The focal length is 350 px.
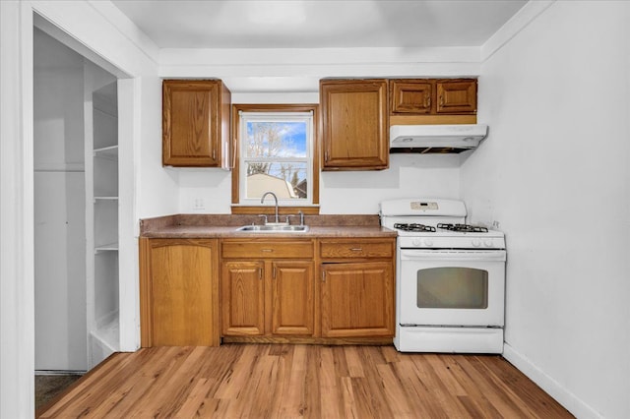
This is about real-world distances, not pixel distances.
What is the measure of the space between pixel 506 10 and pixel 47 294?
4.32m

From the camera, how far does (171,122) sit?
3.06 m

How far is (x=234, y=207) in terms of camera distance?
3.45 meters

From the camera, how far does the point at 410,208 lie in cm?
326

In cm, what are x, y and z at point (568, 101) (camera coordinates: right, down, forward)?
(142, -60, 197)

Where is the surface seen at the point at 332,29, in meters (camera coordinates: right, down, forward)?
(0.13, -1.36, 2.66)

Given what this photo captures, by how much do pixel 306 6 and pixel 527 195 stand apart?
1.93 m

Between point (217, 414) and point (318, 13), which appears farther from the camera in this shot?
point (318, 13)

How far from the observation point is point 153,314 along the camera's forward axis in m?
2.76

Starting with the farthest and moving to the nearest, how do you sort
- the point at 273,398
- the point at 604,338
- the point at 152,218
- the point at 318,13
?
the point at 152,218 > the point at 318,13 > the point at 273,398 > the point at 604,338

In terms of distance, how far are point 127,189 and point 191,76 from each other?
1120 mm

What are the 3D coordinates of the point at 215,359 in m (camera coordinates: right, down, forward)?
(-0.72, 1.09, 2.56)

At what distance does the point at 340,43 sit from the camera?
2.92 metres

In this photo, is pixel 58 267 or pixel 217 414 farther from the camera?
pixel 58 267

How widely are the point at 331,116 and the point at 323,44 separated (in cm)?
58

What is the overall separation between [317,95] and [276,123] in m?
0.49

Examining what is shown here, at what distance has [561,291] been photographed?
2014 mm

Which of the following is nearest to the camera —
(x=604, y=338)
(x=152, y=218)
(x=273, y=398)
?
(x=604, y=338)

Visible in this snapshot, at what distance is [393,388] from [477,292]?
1.00 metres

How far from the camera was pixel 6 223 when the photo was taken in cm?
159

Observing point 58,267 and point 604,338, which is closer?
point 604,338

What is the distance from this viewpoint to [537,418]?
1.88 metres

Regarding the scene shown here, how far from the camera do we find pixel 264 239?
2.77 meters
